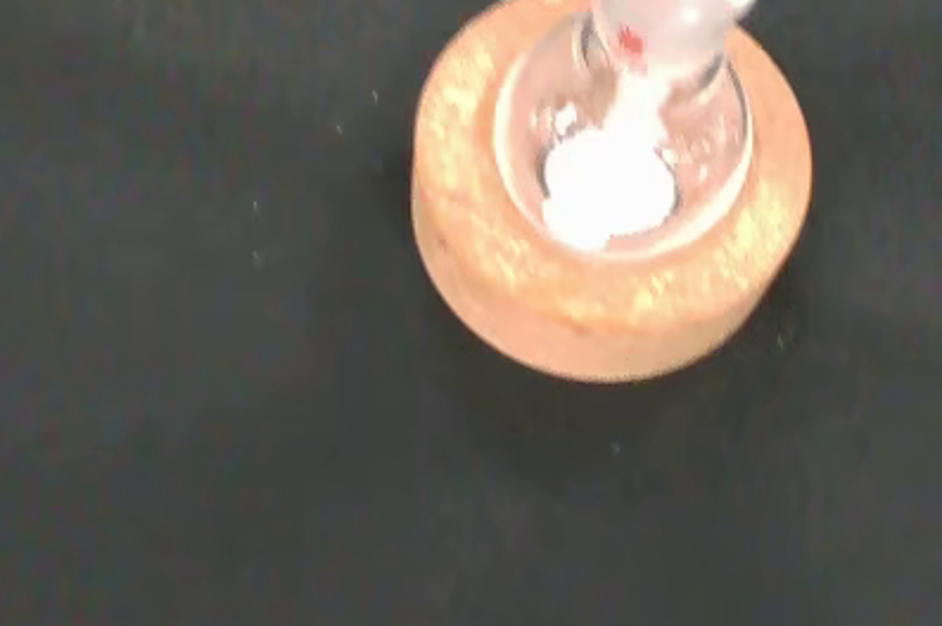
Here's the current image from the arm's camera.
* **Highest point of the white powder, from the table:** 0.04 m
